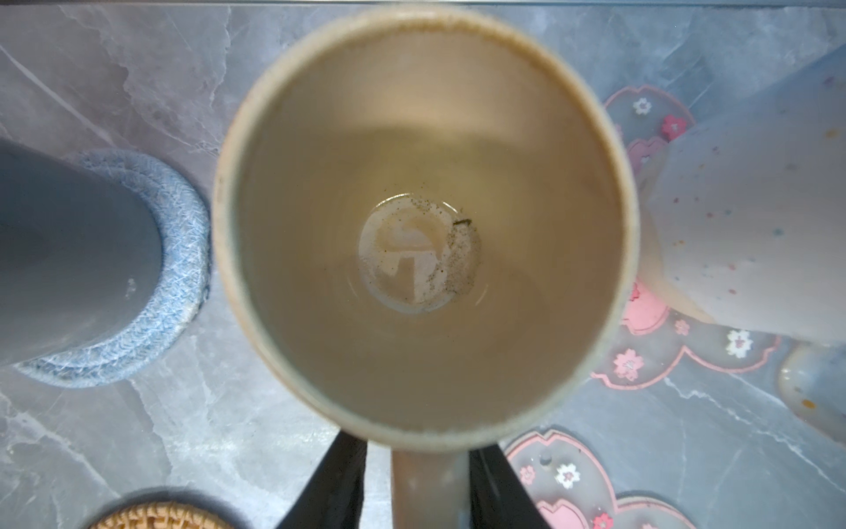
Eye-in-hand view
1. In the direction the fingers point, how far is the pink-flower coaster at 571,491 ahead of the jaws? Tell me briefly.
Something like 2.3 cm.
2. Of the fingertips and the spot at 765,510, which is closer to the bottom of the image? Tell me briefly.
The spot at 765,510 is nearer the bottom of the image than the fingertips.
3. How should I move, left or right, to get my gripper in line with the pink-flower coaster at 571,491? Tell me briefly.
right
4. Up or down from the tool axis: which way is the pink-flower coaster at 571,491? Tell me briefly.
Move the gripper down.
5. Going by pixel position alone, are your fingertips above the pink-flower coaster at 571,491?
Yes.
